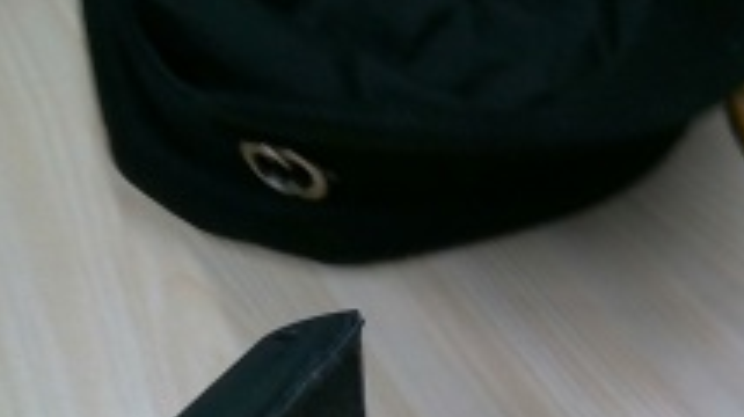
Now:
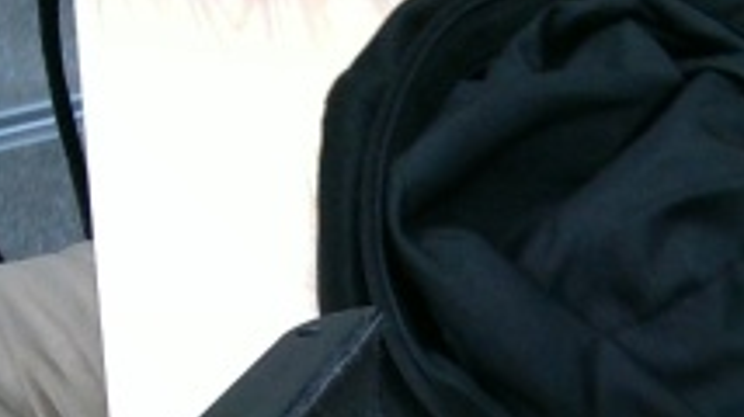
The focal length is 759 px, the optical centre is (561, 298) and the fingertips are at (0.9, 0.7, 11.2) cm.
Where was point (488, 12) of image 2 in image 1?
out of view
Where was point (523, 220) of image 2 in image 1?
out of view
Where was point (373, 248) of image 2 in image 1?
[125, 14]
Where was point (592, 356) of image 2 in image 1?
[352, 65]
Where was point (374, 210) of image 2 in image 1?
out of view
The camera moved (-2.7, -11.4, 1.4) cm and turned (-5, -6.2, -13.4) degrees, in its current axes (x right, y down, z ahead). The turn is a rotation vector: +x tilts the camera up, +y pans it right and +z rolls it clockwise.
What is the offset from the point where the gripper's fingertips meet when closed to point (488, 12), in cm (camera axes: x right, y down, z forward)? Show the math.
In image 1: out of view, so can't triangulate
Estimated depth ≈ 26.1 cm
Right of the camera = (x − centre x) × depth ÷ focal length = (488 − 561) × 26.1 ÷ 759 = -2.5 cm
Down from the camera = (y − centre y) × depth ÷ focal length = (12 − 298) × 26.1 ÷ 759 = -9.8 cm
Offset = (right, down, depth) − fingertips = (-2.5, -9.8, 26.1) − (0.9, 0.7, 11.2) = (-3.4, -10.5, 14.9) cm
Between the fingers? no
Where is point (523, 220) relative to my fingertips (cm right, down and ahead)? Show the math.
In image 1: out of view, so can't triangulate
Estimated depth ≈ 23.7 cm
Right of the camera = (x − centre x) × depth ÷ focal length = (523 − 561) × 23.7 ÷ 759 = -1.2 cm
Down from the camera = (y − centre y) × depth ÷ focal length = (220 − 298) × 23.7 ÷ 759 = -2.4 cm
Offset = (right, down, depth) − fingertips = (-1.2, -2.4, 23.7) − (0.9, 0.7, 11.2) = (-2.1, -3.1, 12.5) cm
Between the fingers? no
